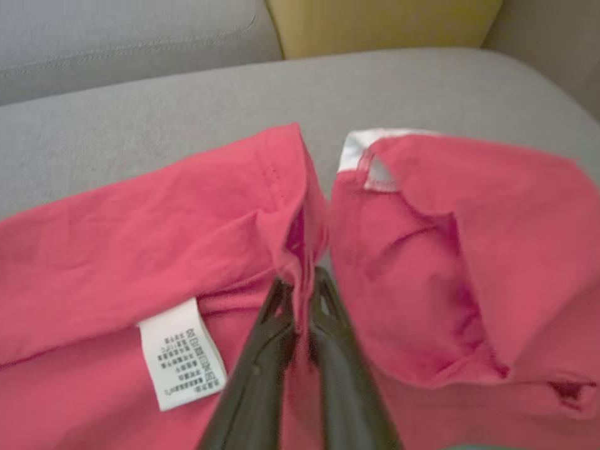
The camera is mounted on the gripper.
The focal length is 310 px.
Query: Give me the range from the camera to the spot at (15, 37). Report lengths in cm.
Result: The spot at (15, 37) sits about 37.9 cm away.
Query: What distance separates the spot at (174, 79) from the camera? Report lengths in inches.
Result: Approximately 11.6 in.
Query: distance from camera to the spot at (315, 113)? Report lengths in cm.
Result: Its depth is about 26.4 cm.
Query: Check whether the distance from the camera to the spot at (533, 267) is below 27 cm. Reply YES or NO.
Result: YES.
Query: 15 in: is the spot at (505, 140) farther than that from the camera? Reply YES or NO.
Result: NO.
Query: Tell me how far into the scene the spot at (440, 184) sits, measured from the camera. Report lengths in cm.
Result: 15.3 cm or so.
